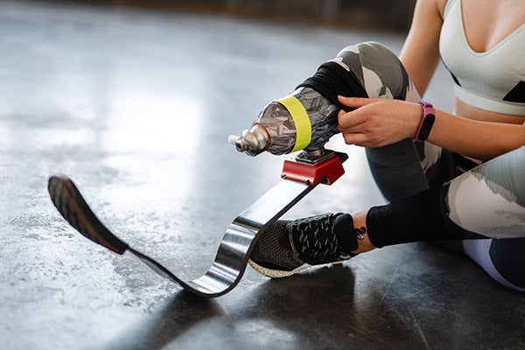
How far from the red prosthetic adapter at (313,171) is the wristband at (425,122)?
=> 0.17m
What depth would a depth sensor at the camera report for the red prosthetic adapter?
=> 1.34m
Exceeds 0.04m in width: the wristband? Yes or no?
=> no
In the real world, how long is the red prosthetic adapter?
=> 0.09m
